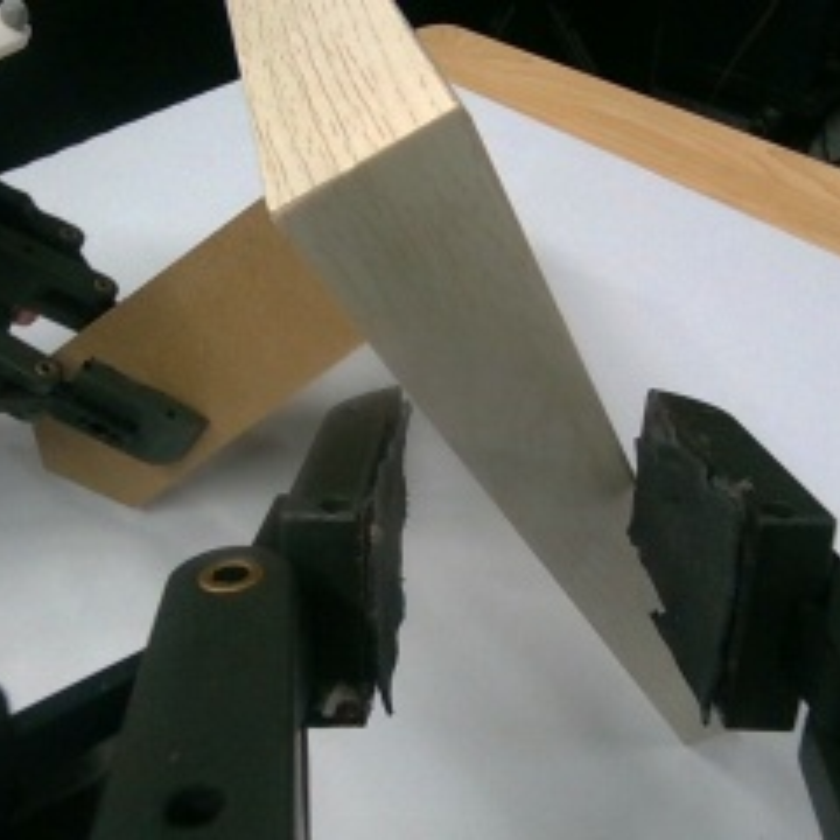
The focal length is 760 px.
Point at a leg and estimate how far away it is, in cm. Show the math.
Pixel: (215, 334)
Opposite edges: (126, 298), (231, 438)
Span in the image = sqrt((231 - 126)^2 + (438 - 298)^2) = 175 px
True span ≈ 5.2 cm
Distance = focal length * true span / span in the image = 760 * 5.2 / 175 = 22.6 cm
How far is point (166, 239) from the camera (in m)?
0.407
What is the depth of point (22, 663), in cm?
24.7
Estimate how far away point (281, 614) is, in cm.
6.4
